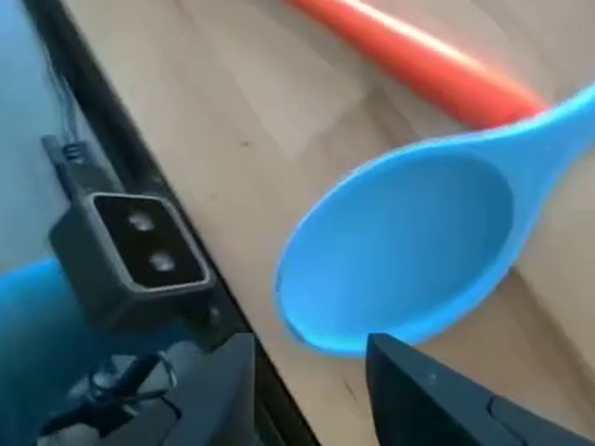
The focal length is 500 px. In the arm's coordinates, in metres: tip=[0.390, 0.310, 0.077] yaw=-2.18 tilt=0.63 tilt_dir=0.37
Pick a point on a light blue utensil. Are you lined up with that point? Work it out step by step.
Light blue utensil: at (403, 248)
Going straight down, the gripper lands at: (407, 315)
Offset right in the picture ≈ -0.001 m
Offset up in the picture ≈ 0.022 m
Picture right, in the arm's axes = (cos(yaw), sin(yaw)) = (cos(-2.18), sin(-2.18)) = (-0.572, -0.820)
Picture up, in the arm's axes = (-sin(yaw), cos(yaw)) = (0.820, -0.572)
Move = offset right · picture right + offset up · picture up = -0.001 · (-0.572, -0.820) + 0.022 · (0.820, -0.572) = (0.019, -0.012) m
New position = tip + move = (0.390, 0.310) + (0.019, -0.012) = (0.409, 0.298) m
Length of the move = √(0.019² + (-0.012)²) = 0.022 m
Lined up (within 0.02 m)? 0.022 ≥ 0.02, so no
